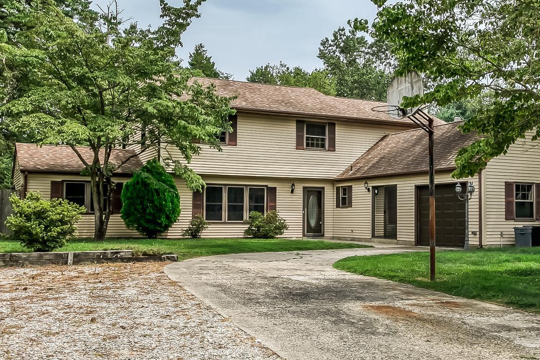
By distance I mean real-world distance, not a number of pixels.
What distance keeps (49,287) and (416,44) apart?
665cm

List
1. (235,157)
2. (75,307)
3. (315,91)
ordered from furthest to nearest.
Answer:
(315,91), (235,157), (75,307)

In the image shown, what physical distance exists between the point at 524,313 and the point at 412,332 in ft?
6.84

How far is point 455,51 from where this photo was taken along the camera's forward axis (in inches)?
311

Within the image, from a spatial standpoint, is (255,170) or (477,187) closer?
(477,187)

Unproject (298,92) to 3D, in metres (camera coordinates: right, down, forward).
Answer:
(1.30, -3.94, 25.53)

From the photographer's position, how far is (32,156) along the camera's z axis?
21656mm

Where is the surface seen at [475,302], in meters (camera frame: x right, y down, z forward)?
(2.87, 1.72, 7.68)

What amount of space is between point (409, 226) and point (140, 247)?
30.7 ft

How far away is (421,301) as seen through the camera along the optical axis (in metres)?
7.77

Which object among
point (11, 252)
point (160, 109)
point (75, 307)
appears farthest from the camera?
point (160, 109)

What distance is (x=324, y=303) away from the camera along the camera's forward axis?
754cm

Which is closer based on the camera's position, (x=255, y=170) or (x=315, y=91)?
(x=255, y=170)

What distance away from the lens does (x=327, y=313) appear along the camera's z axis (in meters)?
6.86

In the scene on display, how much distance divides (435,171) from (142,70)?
9.75 metres

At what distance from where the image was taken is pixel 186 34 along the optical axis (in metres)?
17.7

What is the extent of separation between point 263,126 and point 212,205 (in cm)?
367

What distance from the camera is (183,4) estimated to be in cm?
1739

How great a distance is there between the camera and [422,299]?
26.1 feet

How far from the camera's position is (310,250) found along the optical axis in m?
17.1

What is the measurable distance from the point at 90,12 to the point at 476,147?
13.5 meters

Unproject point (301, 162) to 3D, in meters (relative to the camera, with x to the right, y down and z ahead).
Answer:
(1.29, -0.70, 22.83)

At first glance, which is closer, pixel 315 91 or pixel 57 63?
pixel 57 63
